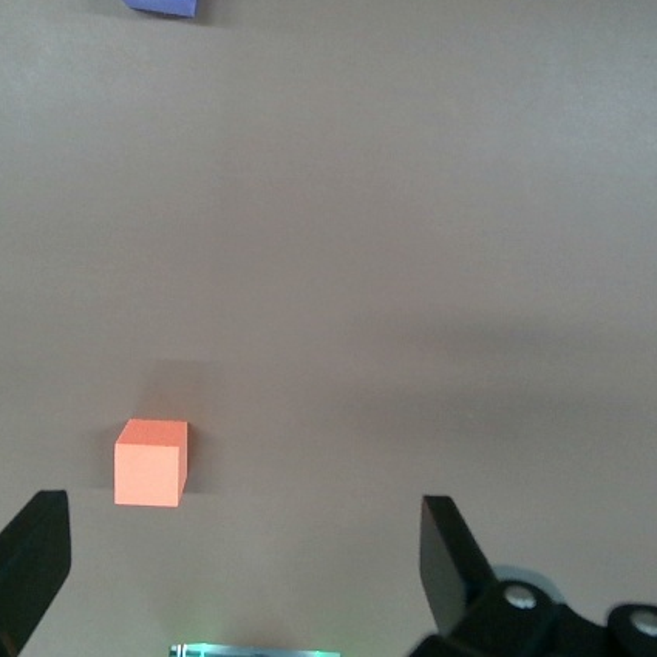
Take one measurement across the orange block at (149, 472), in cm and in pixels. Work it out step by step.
Physical size ≈ 8.2 cm
Opposite edges: (148, 504), (152, 419)
Apparent size = sqrt((152 - 148)^2 + (504 - 419)^2) = 85 px
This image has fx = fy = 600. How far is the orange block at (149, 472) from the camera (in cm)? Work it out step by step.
Distance from the camera = focal length * physical size / apparent size = 600 * 8.2 / 85 = 57.9 cm
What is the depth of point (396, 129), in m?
0.561
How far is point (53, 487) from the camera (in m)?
0.624
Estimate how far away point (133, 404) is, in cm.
60.8
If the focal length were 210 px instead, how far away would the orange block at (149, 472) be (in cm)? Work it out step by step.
Distance from the camera = focal length * physical size / apparent size = 210 * 8.2 / 85 = 20.3 cm
